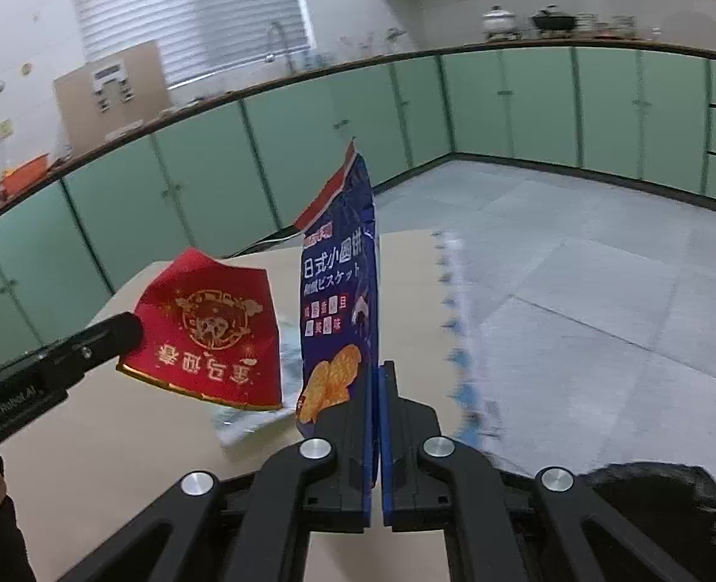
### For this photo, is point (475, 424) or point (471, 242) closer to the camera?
Point (475, 424), by the look of it.

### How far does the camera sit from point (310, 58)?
It's 2.15 m away.

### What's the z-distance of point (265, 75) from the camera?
Looks like 1.76 m.

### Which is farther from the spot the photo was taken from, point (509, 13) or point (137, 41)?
Point (509, 13) is the more distant one.

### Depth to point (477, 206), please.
It's about 1.75 m away.

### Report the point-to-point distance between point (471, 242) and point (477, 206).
Around 0.37 m.

